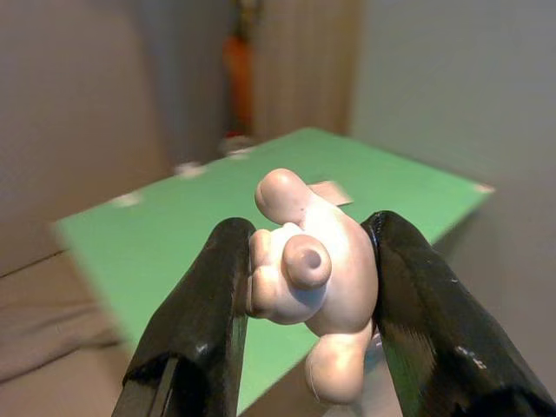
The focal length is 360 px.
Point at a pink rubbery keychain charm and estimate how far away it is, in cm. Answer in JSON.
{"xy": [314, 277], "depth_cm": 7.5}
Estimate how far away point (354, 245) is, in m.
0.084
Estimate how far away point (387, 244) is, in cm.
8.2
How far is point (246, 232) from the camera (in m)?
0.088
